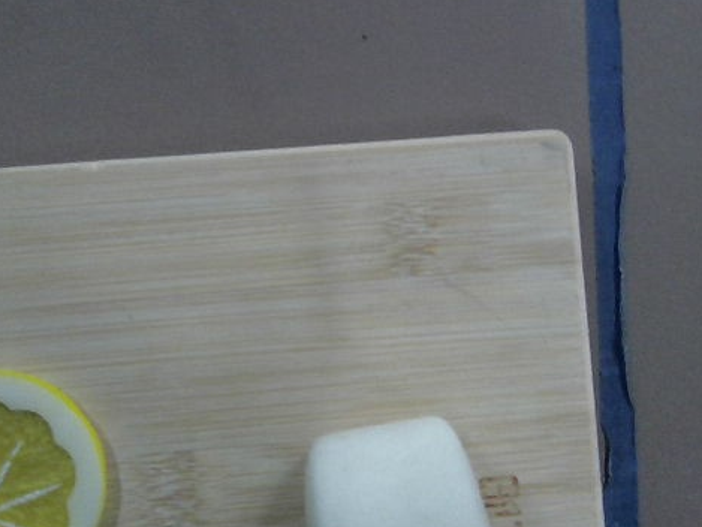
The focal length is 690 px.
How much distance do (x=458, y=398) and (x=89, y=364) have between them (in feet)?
0.30

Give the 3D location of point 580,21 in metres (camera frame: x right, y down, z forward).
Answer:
(0.064, -0.067, 0.196)

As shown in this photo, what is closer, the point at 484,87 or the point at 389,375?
the point at 389,375

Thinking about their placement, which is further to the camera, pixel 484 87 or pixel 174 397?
pixel 484 87

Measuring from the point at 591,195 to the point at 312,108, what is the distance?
81 mm

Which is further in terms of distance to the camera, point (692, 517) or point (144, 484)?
point (692, 517)

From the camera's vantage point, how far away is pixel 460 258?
174mm

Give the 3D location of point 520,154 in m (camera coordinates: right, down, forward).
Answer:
(0.043, -0.027, 0.177)

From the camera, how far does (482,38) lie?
0.19 m

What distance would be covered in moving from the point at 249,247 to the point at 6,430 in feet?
0.24

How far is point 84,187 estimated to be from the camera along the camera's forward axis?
17.2cm

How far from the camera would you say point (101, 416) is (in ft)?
0.55

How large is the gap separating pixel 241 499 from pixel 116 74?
117mm

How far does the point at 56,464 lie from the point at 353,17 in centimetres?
13.9

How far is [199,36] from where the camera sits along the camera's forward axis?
191 mm

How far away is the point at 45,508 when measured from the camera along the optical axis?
0.16 meters

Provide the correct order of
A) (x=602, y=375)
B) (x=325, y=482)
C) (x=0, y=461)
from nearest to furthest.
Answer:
(x=325, y=482) → (x=0, y=461) → (x=602, y=375)

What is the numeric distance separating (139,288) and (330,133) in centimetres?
6.5

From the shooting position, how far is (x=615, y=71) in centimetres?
19.5

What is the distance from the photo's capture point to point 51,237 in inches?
6.74

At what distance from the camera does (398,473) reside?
0.466 ft

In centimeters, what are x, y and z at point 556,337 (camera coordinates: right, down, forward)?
(5.1, 1.9, 17.4)

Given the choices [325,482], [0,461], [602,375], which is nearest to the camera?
[325,482]
